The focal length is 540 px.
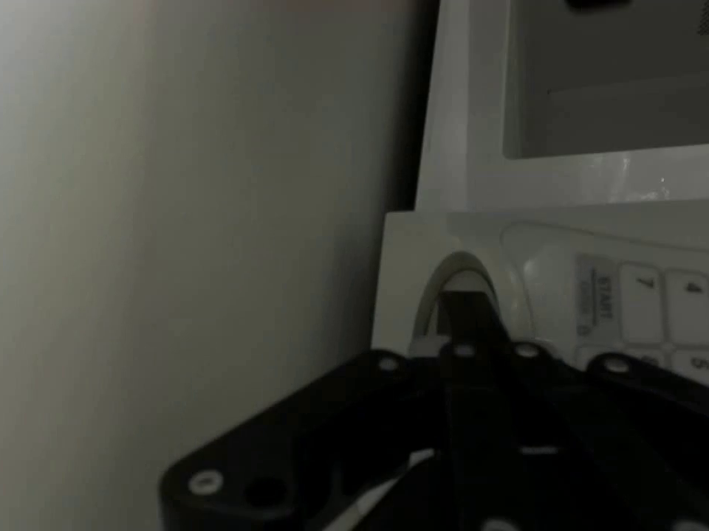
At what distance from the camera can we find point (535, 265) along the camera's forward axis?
17.0 cm

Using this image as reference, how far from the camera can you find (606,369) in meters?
0.116

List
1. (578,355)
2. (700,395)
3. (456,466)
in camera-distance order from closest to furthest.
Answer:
(456,466) < (700,395) < (578,355)

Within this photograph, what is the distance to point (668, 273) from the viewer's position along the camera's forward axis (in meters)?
0.159

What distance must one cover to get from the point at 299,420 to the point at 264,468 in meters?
0.013

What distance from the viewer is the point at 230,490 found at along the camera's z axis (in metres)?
0.083

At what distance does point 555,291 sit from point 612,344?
0.86 inches

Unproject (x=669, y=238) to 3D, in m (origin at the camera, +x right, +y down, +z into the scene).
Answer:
(0.095, -0.008, 0.163)

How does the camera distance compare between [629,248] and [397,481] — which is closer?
[397,481]

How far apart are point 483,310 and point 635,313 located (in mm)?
48

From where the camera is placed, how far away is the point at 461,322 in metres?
0.143

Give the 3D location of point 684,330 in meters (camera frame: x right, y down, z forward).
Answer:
(0.094, 0.018, 0.153)

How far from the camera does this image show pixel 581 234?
17.0cm

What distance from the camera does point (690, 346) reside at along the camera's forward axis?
0.496 feet

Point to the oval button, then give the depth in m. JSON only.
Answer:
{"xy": [467, 279], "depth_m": 0.176}

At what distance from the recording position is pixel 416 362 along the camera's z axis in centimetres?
12.8

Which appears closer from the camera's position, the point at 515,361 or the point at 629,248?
the point at 515,361

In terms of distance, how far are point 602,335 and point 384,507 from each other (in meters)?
0.103
